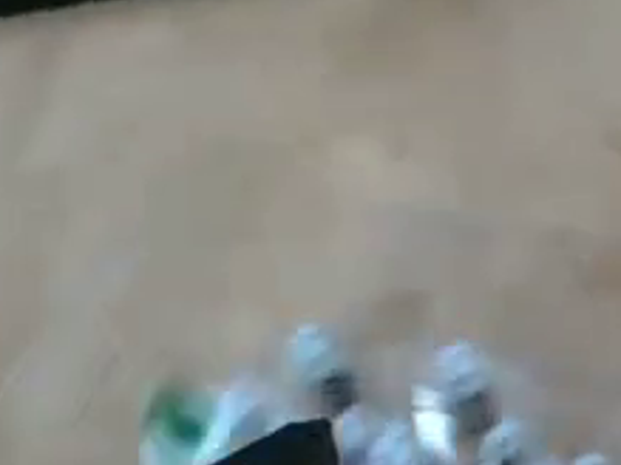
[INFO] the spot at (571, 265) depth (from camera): 16 inches
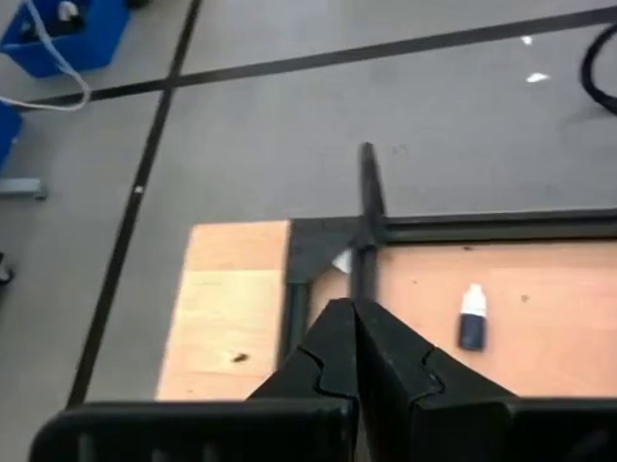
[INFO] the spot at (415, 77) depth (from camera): 60 inches
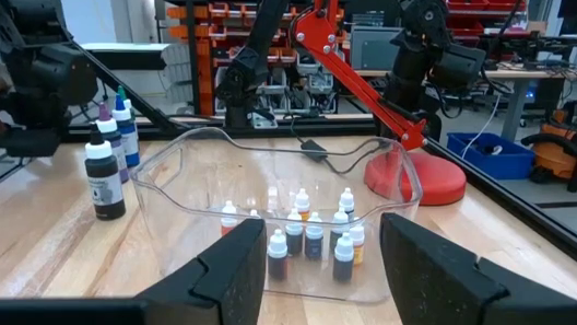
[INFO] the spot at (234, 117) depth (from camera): 29 inches
